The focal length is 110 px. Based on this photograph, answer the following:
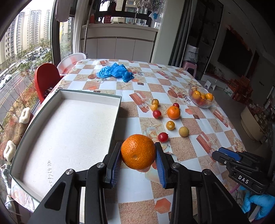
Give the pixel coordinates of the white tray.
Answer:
(50, 171)

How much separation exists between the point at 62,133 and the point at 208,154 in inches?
14.62

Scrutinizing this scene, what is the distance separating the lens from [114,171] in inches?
3.01

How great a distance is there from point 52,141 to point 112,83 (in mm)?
295

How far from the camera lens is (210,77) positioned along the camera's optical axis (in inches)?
81.68

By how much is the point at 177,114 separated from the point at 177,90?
0.656 feet

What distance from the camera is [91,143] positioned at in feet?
0.667

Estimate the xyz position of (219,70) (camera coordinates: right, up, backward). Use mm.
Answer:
(2232, 1307, -2079)

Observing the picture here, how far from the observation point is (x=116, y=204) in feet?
0.433

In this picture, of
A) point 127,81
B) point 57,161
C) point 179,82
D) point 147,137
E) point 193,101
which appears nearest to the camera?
point 147,137

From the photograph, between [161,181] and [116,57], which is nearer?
[161,181]

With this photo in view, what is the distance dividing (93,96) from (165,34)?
153.3 cm

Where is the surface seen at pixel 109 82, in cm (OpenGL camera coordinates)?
(-11.3, 13.4, -38.6)

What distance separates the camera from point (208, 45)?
1.505 meters

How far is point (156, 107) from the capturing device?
30.1 cm

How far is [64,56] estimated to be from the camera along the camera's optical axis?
41.32 inches

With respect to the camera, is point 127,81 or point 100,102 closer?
point 100,102

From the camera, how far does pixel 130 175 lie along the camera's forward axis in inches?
6.93
